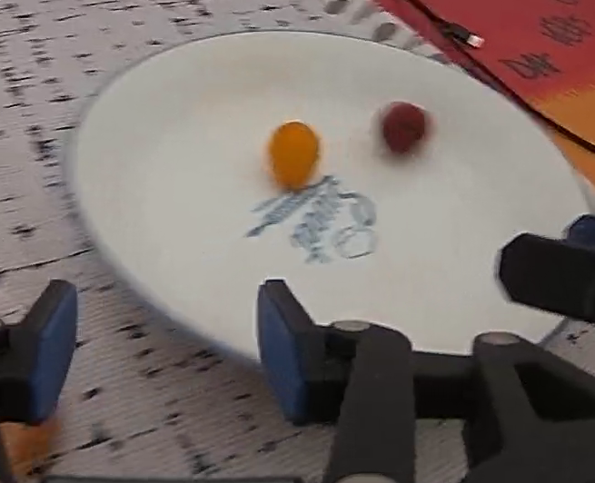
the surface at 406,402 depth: 3.3 in
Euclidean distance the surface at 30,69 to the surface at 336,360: 11.5 in
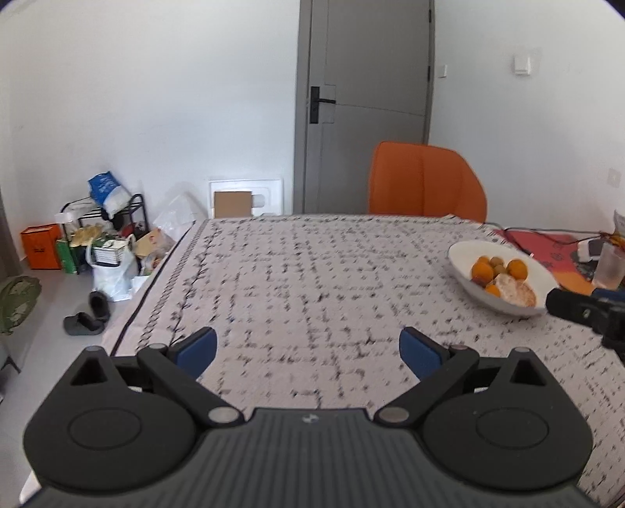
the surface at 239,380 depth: 9.8 in
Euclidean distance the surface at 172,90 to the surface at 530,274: 75.2 in
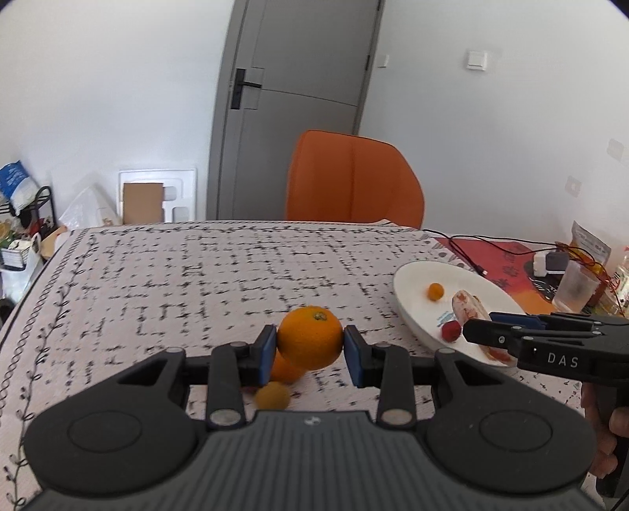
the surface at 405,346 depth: 11.6 in
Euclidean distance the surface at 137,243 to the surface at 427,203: 47.3 in
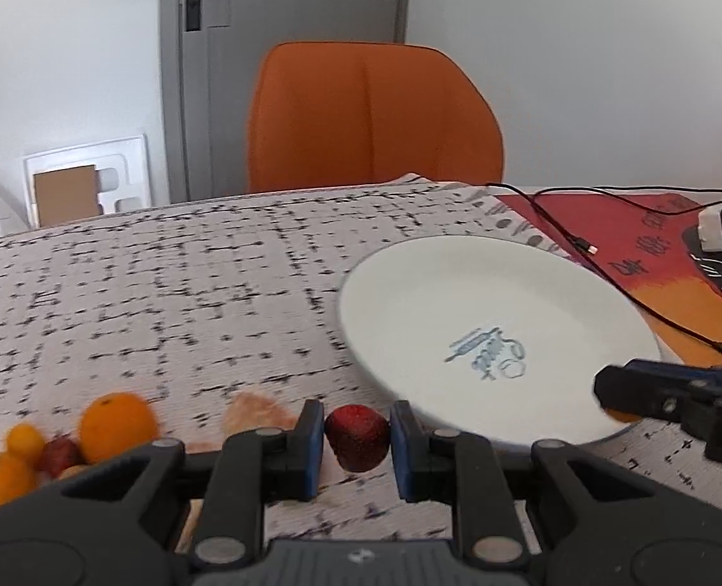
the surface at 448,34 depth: 53.8 in
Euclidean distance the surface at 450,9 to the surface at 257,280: 54.2 in
